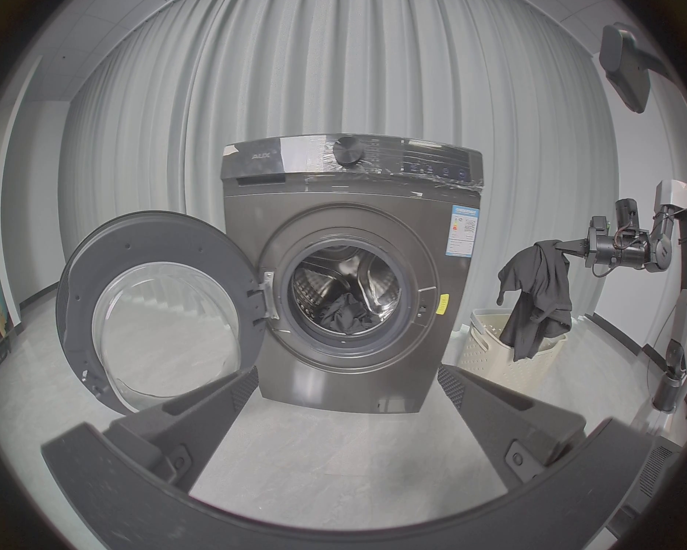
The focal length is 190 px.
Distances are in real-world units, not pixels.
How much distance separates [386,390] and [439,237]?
0.486 m

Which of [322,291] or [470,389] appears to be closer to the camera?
[470,389]

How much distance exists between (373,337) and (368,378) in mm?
136

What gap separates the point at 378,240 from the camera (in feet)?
1.332

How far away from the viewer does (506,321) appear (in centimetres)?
67.1

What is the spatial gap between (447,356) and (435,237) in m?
0.813

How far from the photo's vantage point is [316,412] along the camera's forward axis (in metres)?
0.611

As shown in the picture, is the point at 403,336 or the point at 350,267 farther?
the point at 350,267

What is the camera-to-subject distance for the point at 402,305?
44.9 centimetres

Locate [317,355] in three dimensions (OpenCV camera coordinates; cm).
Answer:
(-7.6, 23.3, 52.5)

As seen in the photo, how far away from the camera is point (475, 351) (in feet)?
1.930

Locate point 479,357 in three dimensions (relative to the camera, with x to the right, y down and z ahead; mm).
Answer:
(482, 295, 559)

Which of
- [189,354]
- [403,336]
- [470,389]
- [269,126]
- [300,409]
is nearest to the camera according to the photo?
[470,389]

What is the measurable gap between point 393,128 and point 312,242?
0.779m

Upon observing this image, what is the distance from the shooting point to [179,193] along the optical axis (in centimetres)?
83.3

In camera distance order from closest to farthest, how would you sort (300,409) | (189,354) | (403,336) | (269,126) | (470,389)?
(470,389), (189,354), (403,336), (300,409), (269,126)

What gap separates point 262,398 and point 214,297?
54.0 centimetres

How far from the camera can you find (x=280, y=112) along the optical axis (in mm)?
717

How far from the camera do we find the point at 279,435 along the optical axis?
511 millimetres

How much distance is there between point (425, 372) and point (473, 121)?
3.942ft

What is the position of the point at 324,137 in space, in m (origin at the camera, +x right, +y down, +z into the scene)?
(-0.038, -0.279, 0.335)

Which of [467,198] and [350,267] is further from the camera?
[350,267]

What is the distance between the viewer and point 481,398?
62 millimetres
